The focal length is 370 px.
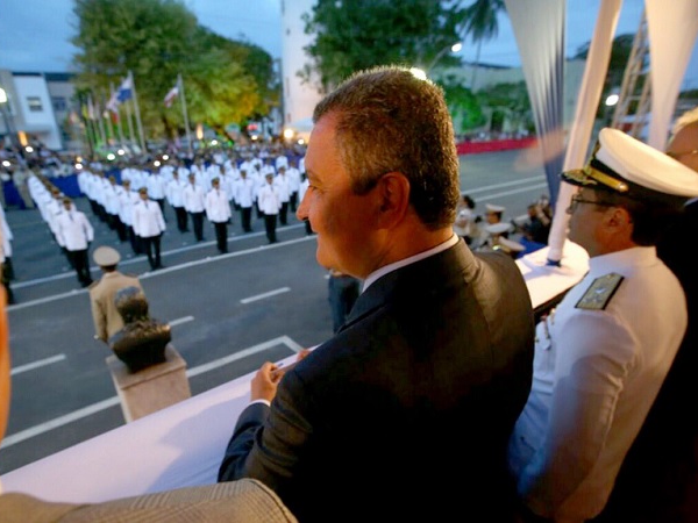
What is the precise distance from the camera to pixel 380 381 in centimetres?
85

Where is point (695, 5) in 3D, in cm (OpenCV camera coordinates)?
(318, -236, 356)

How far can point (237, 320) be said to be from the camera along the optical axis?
6436 millimetres

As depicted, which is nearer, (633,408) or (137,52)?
(633,408)

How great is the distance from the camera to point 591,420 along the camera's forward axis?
1555 mm

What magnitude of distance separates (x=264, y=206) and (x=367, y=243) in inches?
404

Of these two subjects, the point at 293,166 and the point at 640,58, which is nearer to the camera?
the point at 640,58

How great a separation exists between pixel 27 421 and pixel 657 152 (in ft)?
20.3

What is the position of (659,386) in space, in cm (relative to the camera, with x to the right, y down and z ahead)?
(145, 59, 181)

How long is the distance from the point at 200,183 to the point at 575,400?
1451 cm

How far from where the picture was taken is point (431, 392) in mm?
894

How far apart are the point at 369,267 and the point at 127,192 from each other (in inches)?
428

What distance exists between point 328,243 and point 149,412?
2.39 metres

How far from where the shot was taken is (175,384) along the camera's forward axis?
2.70m

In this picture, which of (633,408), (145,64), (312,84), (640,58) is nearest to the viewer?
(633,408)

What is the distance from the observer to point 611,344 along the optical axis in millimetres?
1534

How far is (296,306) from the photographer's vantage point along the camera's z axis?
693 centimetres

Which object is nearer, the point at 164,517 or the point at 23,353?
the point at 164,517

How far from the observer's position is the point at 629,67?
822cm

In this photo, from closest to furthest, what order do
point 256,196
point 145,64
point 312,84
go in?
point 256,196
point 145,64
point 312,84

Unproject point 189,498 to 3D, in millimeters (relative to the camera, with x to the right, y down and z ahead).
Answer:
(-265, 391, 606)

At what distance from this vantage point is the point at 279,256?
9.76 metres

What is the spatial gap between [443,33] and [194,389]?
3267 cm
